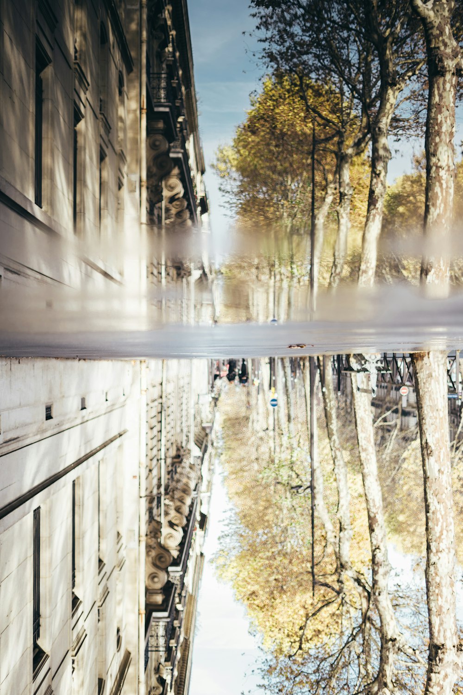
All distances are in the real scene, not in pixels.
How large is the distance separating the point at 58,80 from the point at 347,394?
4272 cm

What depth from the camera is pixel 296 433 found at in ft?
112

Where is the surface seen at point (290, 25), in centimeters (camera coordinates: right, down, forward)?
(196, -1059, 2166)

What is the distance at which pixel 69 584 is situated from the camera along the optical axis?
8.11m

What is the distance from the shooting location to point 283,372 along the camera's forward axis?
162 feet

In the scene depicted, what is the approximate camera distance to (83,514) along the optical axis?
359 inches

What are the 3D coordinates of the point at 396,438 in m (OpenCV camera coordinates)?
(8.09, 4.43, 32.22)

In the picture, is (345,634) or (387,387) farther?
(387,387)

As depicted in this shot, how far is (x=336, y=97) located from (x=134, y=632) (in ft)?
64.4

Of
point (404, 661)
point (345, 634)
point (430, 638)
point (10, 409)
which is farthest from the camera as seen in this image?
point (345, 634)

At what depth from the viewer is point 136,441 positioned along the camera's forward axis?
47.1ft

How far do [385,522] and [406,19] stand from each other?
1600 centimetres

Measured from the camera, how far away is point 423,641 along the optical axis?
17.2 metres

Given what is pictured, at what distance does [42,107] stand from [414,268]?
7761mm

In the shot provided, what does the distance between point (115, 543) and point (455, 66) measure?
10.4m

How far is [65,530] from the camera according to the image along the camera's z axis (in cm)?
807

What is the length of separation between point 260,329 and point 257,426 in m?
37.3

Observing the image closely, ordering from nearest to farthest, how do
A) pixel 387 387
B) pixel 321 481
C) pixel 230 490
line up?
pixel 321 481, pixel 230 490, pixel 387 387

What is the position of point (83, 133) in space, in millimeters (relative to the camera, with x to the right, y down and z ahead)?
(-2246, -3241, 9953)

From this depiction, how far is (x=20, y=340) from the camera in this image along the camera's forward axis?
3.72 metres

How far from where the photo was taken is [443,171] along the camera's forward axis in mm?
10727

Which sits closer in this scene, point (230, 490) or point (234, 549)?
point (234, 549)
